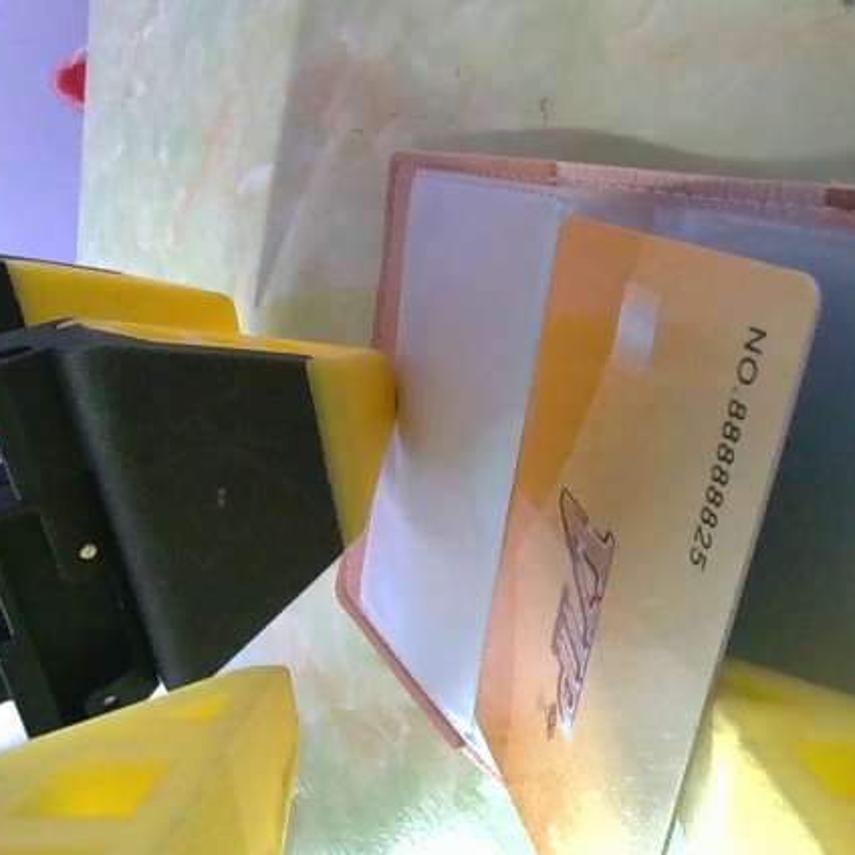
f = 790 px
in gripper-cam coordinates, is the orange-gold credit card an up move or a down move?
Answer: up
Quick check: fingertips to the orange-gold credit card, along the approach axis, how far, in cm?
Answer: approx. 0.9 centimeters
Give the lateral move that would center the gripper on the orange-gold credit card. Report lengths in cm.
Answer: 2.0 centimeters to the right
